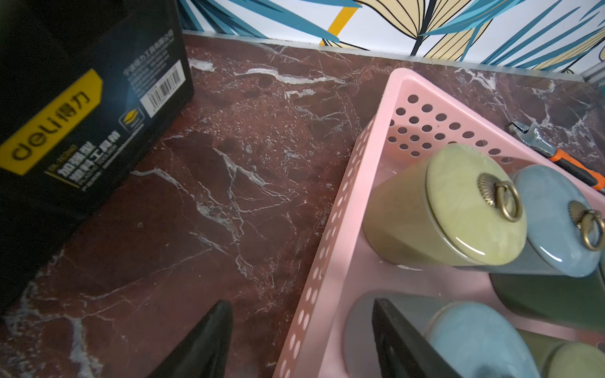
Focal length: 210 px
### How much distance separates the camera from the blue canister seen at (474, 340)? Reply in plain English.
Close to 10.6 centimetres.

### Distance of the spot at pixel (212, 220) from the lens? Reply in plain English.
Its depth is about 17.6 centimetres.

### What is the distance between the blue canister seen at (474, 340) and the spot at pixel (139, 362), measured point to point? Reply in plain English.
It's about 19.9 centimetres.

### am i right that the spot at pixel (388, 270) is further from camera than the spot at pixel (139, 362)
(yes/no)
yes

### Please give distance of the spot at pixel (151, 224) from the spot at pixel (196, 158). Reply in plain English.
Straight line: 6.1 centimetres.

